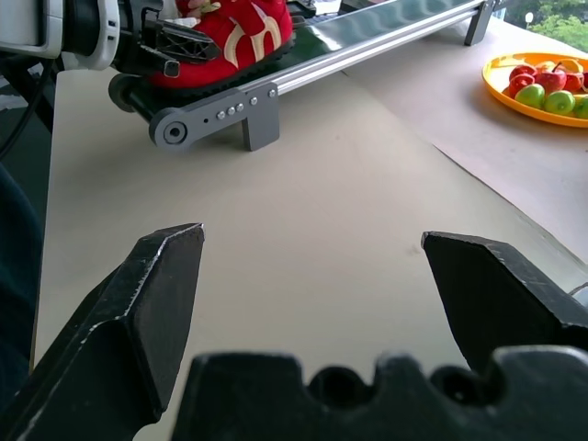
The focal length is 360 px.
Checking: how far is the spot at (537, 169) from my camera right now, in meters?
The camera is 0.367 m from the spot at (537, 169).
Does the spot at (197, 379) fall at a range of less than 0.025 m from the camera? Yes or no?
no
